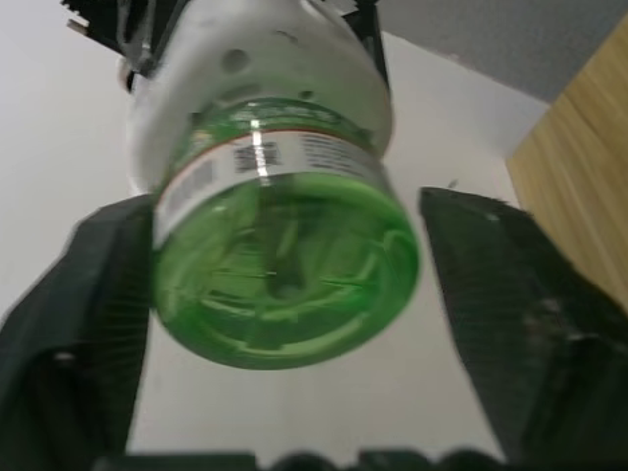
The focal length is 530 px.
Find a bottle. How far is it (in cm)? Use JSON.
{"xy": [337, 274], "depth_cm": 9.7}
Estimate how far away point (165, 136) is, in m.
0.119
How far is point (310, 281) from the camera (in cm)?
9.7
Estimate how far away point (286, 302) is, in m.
0.099
